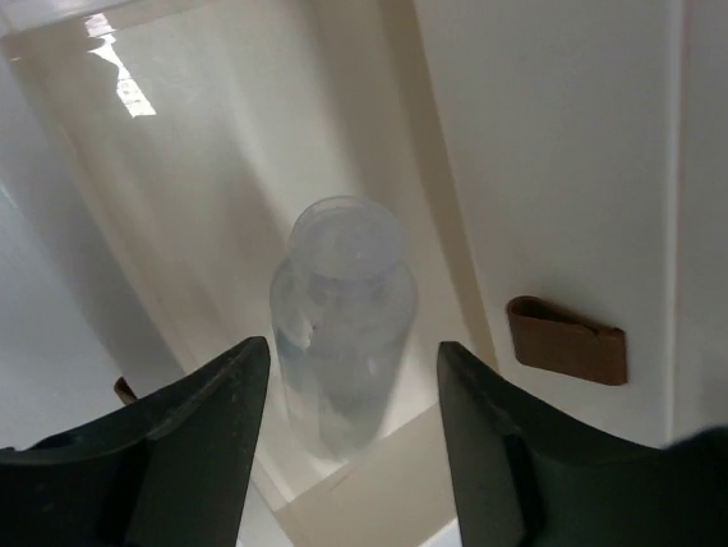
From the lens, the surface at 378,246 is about 18.6 centimetres away.
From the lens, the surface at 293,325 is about 18.0 centimetres away.
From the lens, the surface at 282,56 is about 20.5 centimetres away.
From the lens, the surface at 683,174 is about 9.9 centimetres away.
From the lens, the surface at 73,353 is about 19.8 centimetres away.
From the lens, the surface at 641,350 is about 13.4 centimetres away.
